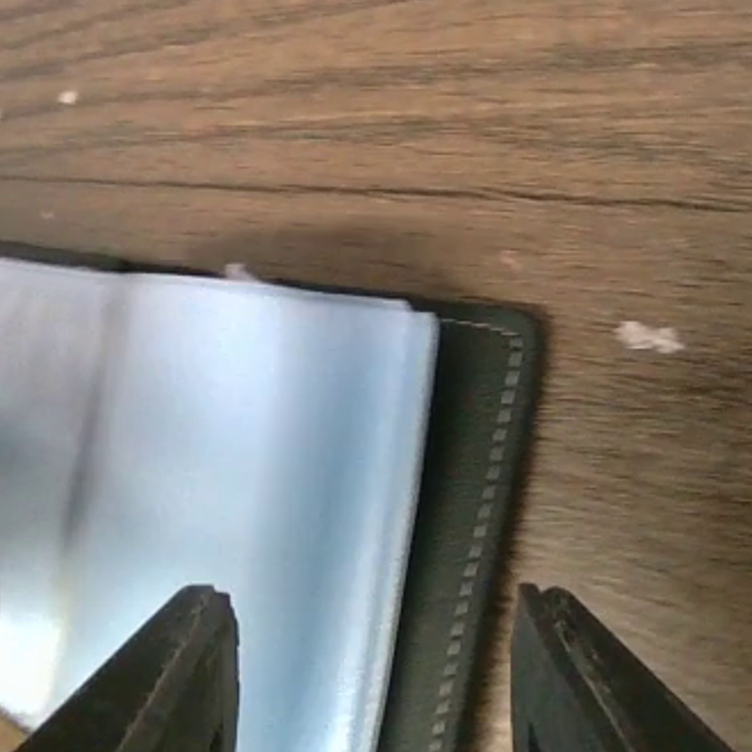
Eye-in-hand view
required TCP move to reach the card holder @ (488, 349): 18mm right, 8mm up and 54mm forward
